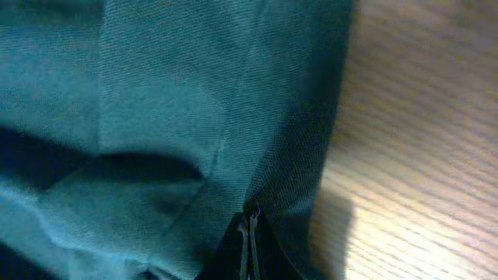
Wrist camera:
* **end effector lateral offset to the black shirt at x=156, y=101:** left 38 mm
* **Vertical direction from the tool axis to the black shirt at x=156, y=101 in wrist view:** up
* **the black shirt at x=156, y=101 distance along gripper axis:** 31 mm
